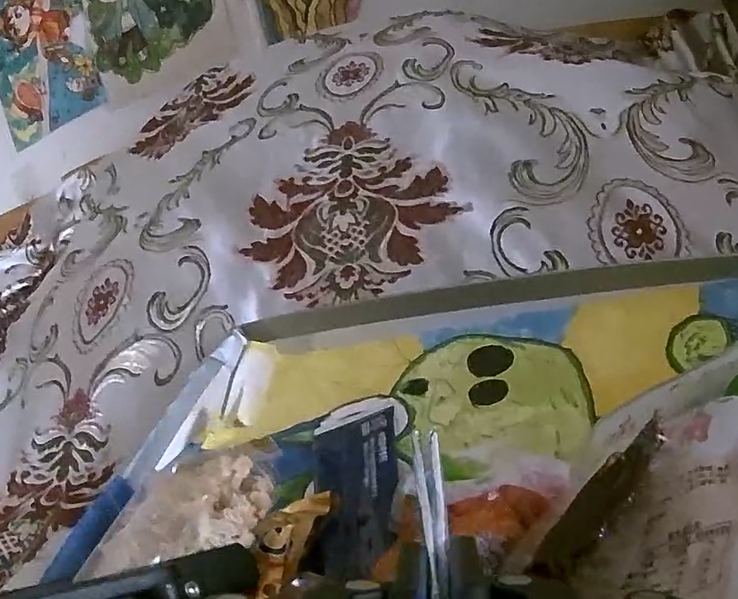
Input: What depth does the camera see the spot at (x=359, y=506) at? Give it in mm.
Output: 247
Input: I'm trying to figure out how much farther back the spot at (x=148, y=191) is than the spot at (x=667, y=563). Any idea? Give it in mm.
Output: 427
Input: Taking the spot at (x=429, y=349) as the reference, how far behind it is the spot at (x=268, y=303) in depth? Give it in mm.
Output: 81
Input: Does the spot at (x=273, y=159) sit beyond the 250 mm mark from the camera? Answer yes or no.
Output: Yes
Input: Please tell me the depth of the spot at (x=357, y=92) as seen from the camera. Give it in mm.
Output: 528
